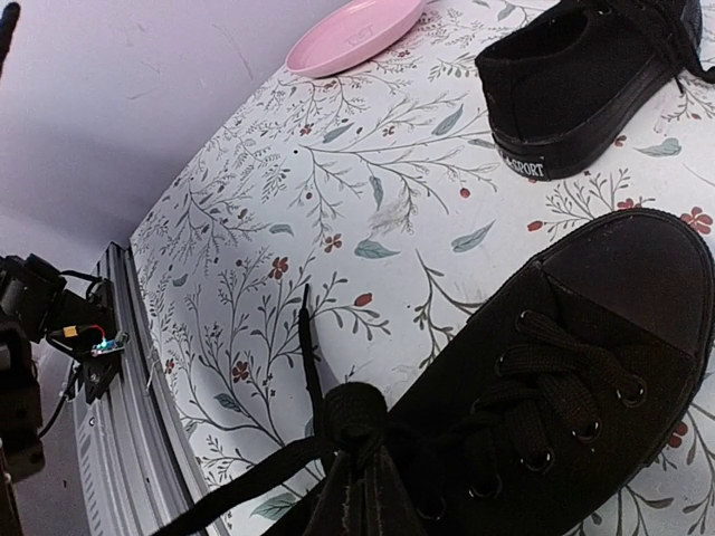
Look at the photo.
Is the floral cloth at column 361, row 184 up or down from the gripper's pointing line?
up
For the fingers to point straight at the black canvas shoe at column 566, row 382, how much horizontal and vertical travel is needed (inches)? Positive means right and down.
(2.4, -0.5)
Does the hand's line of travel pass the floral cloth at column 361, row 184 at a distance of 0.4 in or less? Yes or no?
No.
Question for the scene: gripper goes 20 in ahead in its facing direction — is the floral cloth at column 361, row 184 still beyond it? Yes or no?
No.
